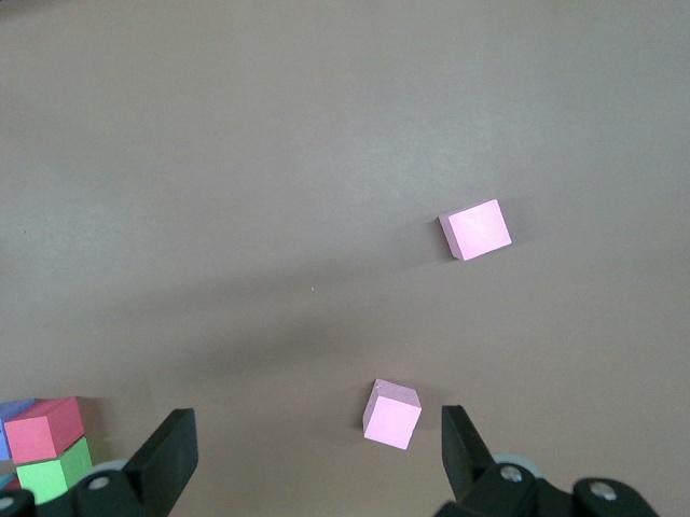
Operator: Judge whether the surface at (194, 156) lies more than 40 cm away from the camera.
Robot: Yep
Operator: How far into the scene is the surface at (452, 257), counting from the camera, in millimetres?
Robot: 576 mm
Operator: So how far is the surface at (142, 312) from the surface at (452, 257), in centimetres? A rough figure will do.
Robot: 45 cm
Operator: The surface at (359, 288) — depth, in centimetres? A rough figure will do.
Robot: 58 cm
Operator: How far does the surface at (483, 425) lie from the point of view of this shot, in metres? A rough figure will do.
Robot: 0.60 m
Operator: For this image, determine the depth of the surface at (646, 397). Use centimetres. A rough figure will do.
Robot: 59 cm
